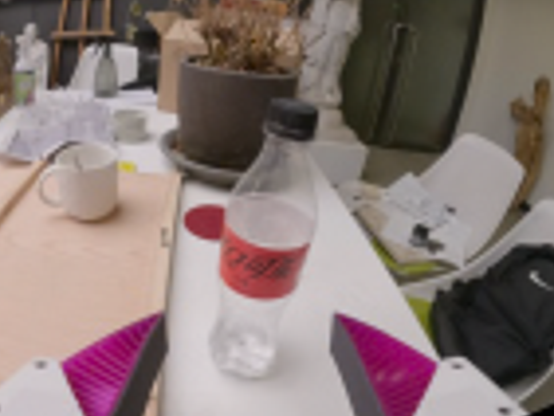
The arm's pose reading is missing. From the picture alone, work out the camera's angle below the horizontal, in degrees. 30 degrees
